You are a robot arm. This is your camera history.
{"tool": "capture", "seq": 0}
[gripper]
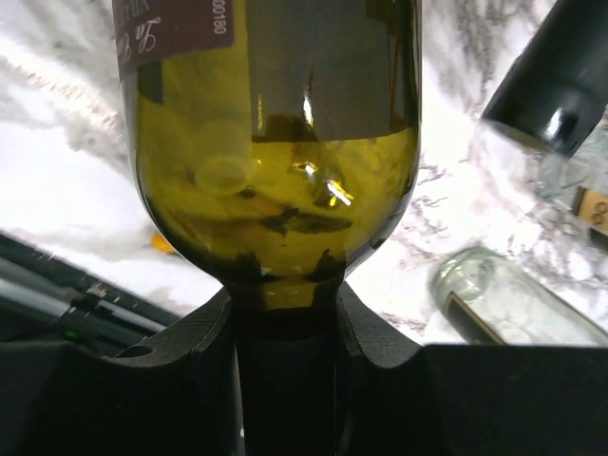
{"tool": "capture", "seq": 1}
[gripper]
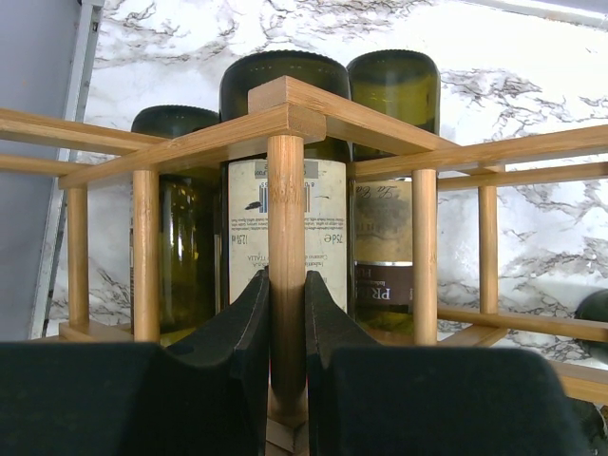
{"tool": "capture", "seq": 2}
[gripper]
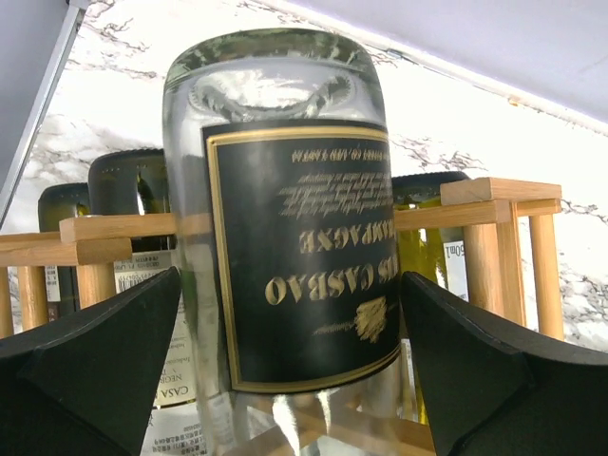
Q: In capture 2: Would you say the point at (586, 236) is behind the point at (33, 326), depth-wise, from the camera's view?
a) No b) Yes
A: b)
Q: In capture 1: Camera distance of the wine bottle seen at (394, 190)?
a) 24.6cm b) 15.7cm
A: a)
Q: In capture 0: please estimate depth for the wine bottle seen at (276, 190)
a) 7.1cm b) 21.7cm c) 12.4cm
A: a)
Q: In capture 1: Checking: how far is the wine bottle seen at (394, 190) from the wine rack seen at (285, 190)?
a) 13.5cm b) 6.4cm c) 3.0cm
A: a)
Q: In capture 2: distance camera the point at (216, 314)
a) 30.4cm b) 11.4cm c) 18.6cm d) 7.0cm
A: b)
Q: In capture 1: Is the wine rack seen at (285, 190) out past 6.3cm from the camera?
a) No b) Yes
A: b)
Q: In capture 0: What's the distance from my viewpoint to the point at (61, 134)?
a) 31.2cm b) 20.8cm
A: b)
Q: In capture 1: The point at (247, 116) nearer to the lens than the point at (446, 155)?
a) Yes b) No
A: a)
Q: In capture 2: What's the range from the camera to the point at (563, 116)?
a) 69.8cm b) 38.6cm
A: b)
